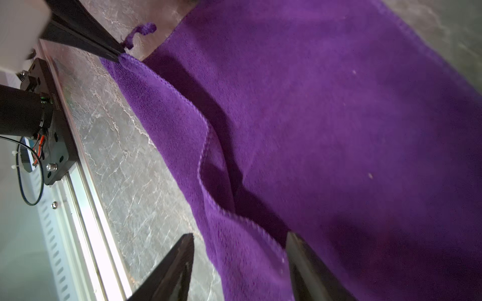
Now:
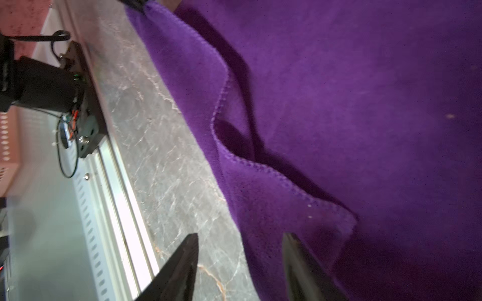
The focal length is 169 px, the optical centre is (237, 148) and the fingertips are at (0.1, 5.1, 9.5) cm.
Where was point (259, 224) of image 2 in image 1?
[239, 265]
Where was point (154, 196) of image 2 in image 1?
[130, 227]
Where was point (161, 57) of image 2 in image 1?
[140, 103]
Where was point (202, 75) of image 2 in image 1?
[181, 120]
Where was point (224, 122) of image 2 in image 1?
[208, 170]
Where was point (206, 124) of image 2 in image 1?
[188, 168]
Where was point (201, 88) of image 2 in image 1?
[181, 133]
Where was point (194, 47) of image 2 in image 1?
[171, 95]
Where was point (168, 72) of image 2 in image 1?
[149, 117]
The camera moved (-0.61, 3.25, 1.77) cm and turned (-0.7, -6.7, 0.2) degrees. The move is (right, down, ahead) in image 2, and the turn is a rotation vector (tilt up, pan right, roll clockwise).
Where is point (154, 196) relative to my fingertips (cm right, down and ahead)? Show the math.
Same point in image 1: (130, 227)
Lens distortion: small, but non-square pixels can throw off triangulation
Depth by eye ≈ 18.7 cm
Right of the camera ≈ -9.2 cm
Down from the camera ≈ 5.0 cm
From the fingertips = (right, down, depth) - fingertips = (-9.2, 5.0, 18.7) - (0.1, 5.1, 9.5) = (-9.3, -0.1, 9.2) cm
Between the fingers? no
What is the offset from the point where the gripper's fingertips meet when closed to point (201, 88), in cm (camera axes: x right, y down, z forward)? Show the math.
Same point in image 1: (181, 133)
Lens distortion: small, but non-square pixels can throw off triangulation
Depth by eye ≈ 14.8 cm
Right of the camera ≈ -3.2 cm
Down from the camera ≈ -4.9 cm
From the fingertips = (right, down, depth) - fingertips = (-3.2, -4.9, 14.8) - (0.1, 5.1, 9.5) = (-3.3, -10.0, 5.3) cm
Between the fingers? no
